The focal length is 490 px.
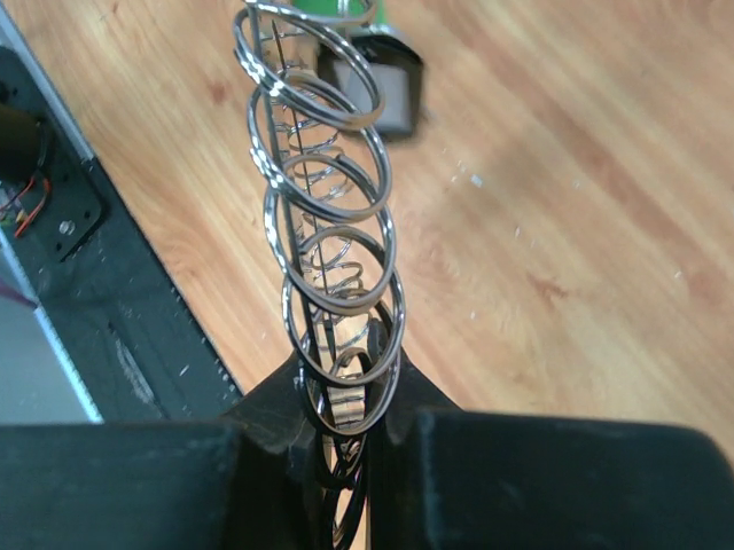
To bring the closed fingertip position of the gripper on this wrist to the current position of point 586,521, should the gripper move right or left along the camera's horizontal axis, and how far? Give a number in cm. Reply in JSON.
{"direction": "right", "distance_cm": 2.5}

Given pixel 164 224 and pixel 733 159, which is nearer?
pixel 733 159

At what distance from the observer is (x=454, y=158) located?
29.6 centimetres

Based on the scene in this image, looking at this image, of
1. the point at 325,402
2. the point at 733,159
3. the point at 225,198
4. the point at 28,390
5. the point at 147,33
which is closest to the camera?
the point at 325,402

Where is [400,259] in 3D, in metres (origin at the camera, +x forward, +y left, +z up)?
(0.307, -0.021, 0.010)

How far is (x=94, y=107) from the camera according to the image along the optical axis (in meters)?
0.39

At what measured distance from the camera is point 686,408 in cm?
25.6

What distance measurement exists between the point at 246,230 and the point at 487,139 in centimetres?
17.2

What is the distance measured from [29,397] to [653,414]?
18.35 inches

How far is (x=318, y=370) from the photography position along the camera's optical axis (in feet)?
0.31

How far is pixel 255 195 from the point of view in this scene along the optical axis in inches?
13.43

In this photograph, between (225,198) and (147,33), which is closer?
(225,198)

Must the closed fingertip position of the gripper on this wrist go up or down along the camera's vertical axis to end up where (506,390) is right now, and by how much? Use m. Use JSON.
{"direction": "down", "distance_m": 0.049}

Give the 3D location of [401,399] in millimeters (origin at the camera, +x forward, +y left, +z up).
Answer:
(85, -6, -21)

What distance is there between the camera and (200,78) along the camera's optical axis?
0.36 m

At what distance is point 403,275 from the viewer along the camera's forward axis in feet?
1.00

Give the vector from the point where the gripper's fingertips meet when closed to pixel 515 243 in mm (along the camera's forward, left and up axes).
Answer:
(135, -96, 35)

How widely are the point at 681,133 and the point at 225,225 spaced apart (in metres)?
0.28

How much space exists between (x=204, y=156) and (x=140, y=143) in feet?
0.21

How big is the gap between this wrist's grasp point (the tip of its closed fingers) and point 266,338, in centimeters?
19.9

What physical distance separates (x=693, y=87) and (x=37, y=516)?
31.4 centimetres

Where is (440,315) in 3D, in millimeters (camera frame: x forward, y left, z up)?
(298, -44, -24)

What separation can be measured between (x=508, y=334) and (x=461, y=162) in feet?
0.34

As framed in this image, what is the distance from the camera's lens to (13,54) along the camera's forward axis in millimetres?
413

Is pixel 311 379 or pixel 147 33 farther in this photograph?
pixel 147 33

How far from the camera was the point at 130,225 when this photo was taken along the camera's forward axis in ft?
1.23

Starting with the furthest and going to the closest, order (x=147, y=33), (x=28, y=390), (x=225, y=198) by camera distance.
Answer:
(x=28, y=390) > (x=147, y=33) > (x=225, y=198)
